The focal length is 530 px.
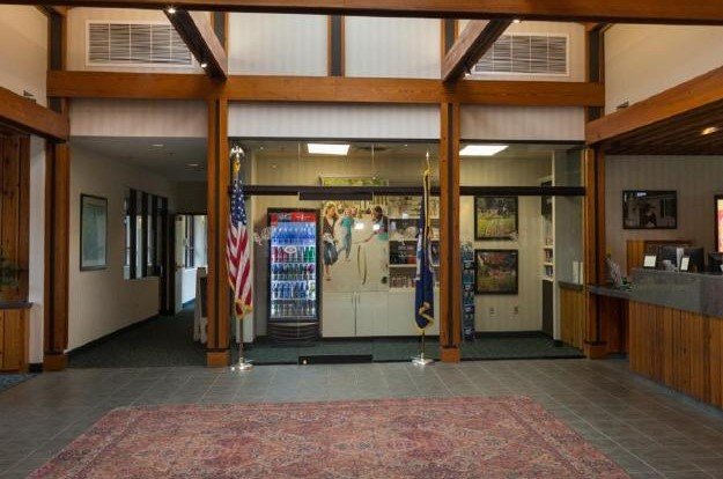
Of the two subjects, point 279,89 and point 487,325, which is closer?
point 279,89

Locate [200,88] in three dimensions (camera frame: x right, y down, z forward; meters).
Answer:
(-2.02, -1.90, 6.64)

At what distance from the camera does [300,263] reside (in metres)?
7.95

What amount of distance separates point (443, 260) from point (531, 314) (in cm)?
244

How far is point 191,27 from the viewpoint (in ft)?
16.8

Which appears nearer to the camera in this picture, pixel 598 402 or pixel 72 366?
pixel 598 402

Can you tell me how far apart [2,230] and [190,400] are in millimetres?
3470

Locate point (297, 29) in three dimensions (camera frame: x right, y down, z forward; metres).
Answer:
(-0.82, -2.70, 6.80)

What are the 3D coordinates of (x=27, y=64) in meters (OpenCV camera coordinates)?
(-3.89, -2.04, 6.13)

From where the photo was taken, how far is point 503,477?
11.6ft

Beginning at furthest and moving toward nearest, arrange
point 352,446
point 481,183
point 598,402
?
point 481,183 → point 598,402 → point 352,446

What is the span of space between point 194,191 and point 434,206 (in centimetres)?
631

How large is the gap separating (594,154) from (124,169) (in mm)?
7445

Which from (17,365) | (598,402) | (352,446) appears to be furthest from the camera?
(17,365)

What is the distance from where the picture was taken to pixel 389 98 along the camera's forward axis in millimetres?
6789

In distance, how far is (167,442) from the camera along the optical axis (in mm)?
4137

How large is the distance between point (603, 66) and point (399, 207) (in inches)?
133

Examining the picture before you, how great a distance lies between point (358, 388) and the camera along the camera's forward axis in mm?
5676

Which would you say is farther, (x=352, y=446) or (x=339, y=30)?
(x=339, y=30)

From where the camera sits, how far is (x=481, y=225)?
8492 millimetres

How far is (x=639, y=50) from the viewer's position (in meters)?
6.38

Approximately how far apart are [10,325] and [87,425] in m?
2.60

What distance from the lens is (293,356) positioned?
7082 millimetres
